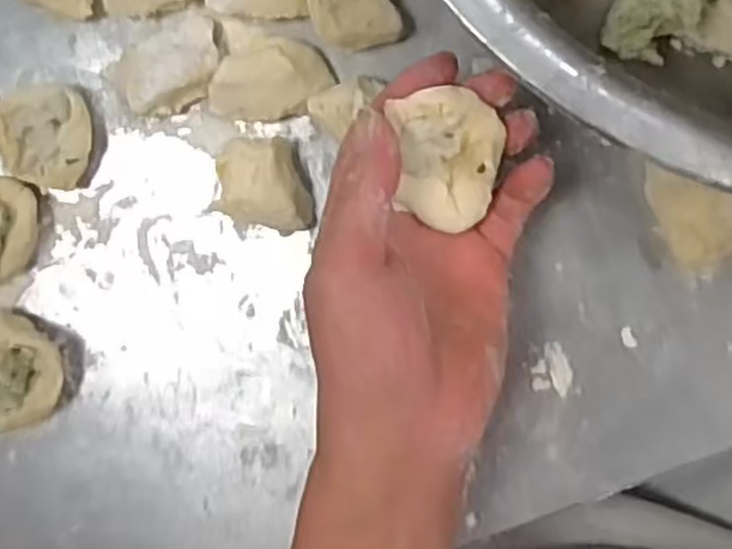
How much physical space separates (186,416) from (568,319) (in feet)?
0.628

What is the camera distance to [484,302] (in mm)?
343

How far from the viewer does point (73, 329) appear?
423mm

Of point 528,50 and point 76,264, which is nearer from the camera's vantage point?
point 528,50

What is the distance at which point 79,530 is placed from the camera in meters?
0.429

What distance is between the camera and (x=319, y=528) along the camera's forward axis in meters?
0.320

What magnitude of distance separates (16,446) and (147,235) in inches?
5.25

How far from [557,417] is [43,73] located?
12.06 inches

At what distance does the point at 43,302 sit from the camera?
0.421m

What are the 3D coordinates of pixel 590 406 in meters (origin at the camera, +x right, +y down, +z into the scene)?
(0.100, 0.058, 0.402)

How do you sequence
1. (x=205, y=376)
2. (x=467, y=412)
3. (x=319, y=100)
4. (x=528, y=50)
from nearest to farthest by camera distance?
(x=528, y=50) < (x=467, y=412) < (x=319, y=100) < (x=205, y=376)

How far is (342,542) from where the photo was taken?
31.6cm

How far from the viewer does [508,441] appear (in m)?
0.405

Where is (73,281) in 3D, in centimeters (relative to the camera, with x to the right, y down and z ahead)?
(-15.3, 0.4, 42.2)

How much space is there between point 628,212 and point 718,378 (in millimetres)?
81

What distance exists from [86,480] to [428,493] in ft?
0.650

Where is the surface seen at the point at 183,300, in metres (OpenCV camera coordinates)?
(-0.093, 0.013, 0.418)

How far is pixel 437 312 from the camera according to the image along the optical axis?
0.333 m

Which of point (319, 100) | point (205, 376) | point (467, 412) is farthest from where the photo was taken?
point (205, 376)

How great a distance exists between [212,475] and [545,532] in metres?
0.242

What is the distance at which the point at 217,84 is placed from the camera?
0.379m

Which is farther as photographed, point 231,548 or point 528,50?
point 231,548

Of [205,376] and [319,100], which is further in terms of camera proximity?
[205,376]
